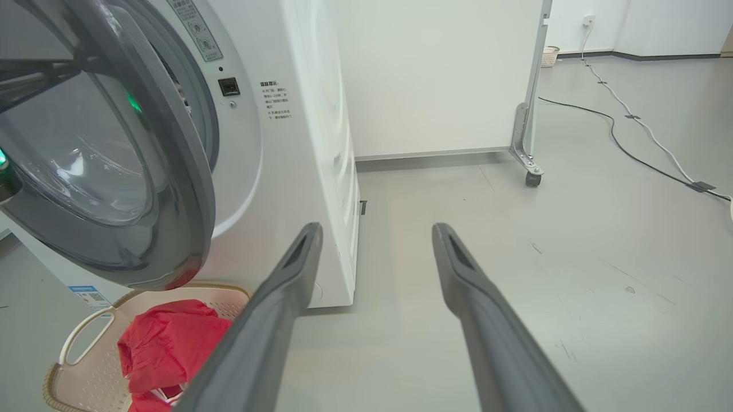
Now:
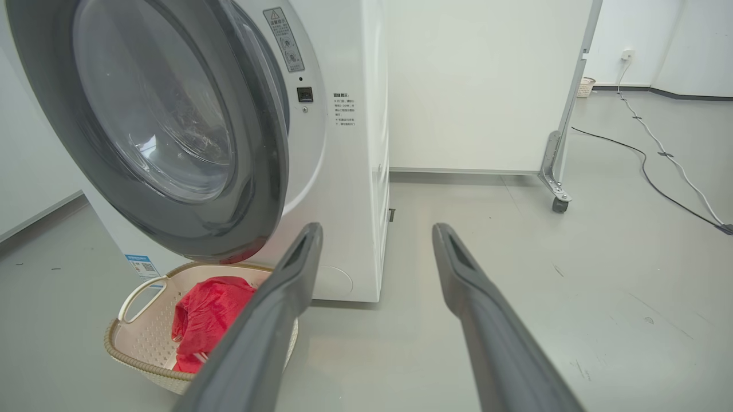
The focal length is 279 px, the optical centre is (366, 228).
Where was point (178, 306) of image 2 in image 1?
[121, 343]
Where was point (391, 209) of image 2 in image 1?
[363, 201]
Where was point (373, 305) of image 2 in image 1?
[347, 309]
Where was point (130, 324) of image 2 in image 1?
[76, 366]
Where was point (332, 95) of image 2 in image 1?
[259, 84]
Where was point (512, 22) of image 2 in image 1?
out of view
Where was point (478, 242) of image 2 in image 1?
[453, 227]
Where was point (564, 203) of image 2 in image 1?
[537, 177]
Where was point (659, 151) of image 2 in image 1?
[627, 114]
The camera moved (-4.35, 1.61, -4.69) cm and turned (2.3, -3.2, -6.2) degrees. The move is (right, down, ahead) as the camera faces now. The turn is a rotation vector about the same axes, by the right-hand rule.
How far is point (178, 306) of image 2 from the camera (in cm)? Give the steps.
Match in image 1: (121, 343)
Lens distortion: too large to triangulate
Depth ≈ 45.0 cm
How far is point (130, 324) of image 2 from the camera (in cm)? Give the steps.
Match in image 1: (76, 366)
Lens distortion: too large to triangulate
Depth ≈ 48.8 cm
